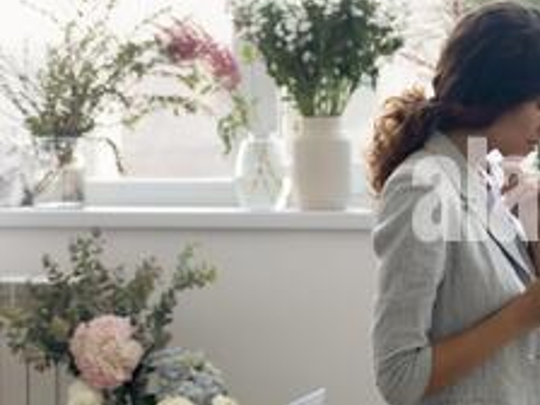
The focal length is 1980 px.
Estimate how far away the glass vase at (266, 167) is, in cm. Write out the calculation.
Opposite edges: (262, 136), (262, 209)
Actual size ≈ 16.7 cm
Apparent size = 209 − 136 = 73 px
Distance = focal length × actual size / apparent size = 1980 × 16.7 / 73 = 453.0 cm
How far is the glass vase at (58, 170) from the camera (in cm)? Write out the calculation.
Opposite edges: (58, 135), (58, 203)
Actual size ≈ 15.8 cm
Apparent size = 203 − 135 = 68 px
Distance = focal length × actual size / apparent size = 1980 × 15.8 / 68 = 460.1 cm
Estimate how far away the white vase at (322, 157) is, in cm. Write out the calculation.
Opposite edges: (321, 116), (321, 210)
Actual size ≈ 20.9 cm
Apparent size = 210 − 116 = 94 px
Distance = focal length × actual size / apparent size = 1980 × 20.9 / 94 = 440.2 cm
